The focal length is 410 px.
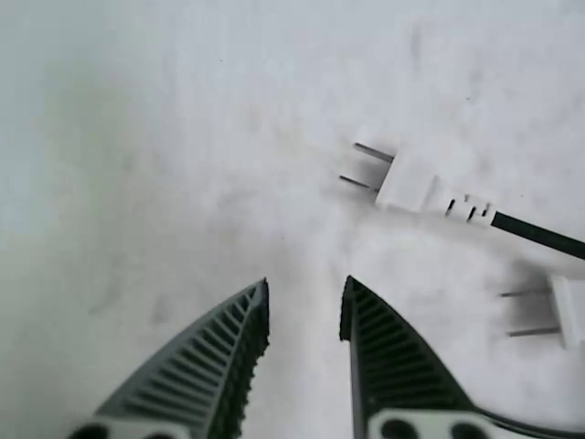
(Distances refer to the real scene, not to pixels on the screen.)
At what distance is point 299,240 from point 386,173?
37 mm

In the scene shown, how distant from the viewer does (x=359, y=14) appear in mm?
137

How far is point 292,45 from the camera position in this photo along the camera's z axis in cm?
14.1

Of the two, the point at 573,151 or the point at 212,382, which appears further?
the point at 573,151

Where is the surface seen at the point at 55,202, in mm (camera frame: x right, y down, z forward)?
(-84, -4, 154)

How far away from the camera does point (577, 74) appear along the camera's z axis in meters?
0.128

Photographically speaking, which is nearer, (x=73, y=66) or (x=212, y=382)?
(x=212, y=382)

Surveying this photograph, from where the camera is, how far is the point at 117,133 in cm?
15.0

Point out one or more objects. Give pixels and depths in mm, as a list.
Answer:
- plug (402, 179): 135 mm

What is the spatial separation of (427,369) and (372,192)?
0.063m

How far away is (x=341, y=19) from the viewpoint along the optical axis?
138 mm

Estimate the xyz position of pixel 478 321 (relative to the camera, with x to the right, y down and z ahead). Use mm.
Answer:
(63, 34, 134)

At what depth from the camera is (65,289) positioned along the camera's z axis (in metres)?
0.153

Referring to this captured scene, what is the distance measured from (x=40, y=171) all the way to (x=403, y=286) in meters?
0.136

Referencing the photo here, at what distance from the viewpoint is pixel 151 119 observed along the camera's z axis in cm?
14.8

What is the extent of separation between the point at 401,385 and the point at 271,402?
0.226 ft

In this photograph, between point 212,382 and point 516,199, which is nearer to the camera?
point 212,382

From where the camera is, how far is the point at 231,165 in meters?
0.144
